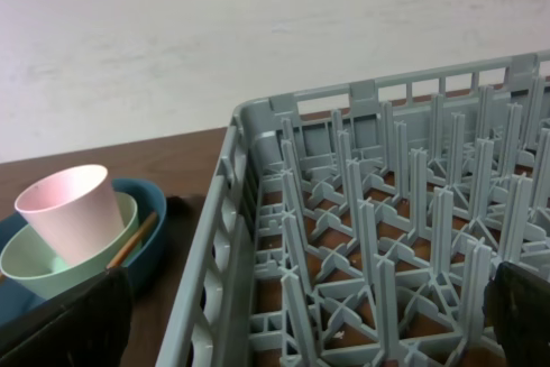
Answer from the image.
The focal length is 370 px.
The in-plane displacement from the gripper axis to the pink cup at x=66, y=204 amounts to 200 millimeters left and 86 millimeters down.
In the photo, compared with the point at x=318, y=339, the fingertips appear higher.
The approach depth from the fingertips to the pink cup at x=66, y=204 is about 188 millimeters.
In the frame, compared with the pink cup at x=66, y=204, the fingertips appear lower.
